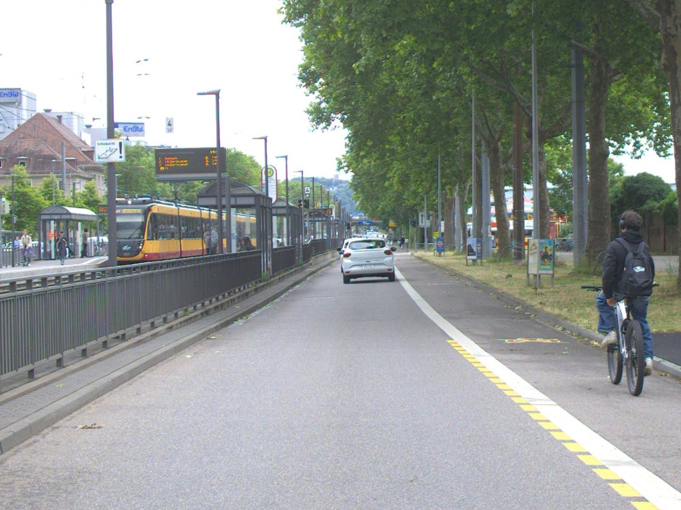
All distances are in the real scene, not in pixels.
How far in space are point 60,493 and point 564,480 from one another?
3219 millimetres

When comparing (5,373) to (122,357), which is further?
(122,357)

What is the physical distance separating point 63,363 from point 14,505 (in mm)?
6823

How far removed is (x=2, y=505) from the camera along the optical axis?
30.6 ft

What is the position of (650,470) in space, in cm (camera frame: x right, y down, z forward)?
(213, 148, 1114)

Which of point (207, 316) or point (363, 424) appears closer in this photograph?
point (363, 424)

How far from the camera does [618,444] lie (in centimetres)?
1258

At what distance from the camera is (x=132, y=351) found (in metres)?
19.6

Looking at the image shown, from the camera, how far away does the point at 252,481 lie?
10.3 m

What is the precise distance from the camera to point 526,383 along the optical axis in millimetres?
17803

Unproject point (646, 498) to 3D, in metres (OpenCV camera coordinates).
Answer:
(1.85, 1.47, 9.84)

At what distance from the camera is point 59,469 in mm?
10914

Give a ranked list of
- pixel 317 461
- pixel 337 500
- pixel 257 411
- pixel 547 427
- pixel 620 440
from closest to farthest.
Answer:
pixel 337 500 → pixel 317 461 → pixel 620 440 → pixel 547 427 → pixel 257 411

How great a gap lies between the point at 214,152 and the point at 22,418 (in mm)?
25906

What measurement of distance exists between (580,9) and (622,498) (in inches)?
1291

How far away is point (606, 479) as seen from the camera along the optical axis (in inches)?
416

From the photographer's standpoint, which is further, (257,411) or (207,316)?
(207,316)

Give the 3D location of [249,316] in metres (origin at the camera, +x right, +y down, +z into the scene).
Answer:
(-1.76, 1.18, 31.37)

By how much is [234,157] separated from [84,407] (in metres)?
23.0

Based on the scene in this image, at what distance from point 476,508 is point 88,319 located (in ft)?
29.1

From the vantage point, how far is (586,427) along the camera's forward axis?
45.0ft

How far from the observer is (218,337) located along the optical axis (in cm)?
2480

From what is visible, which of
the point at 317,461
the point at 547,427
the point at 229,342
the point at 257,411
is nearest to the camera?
the point at 317,461
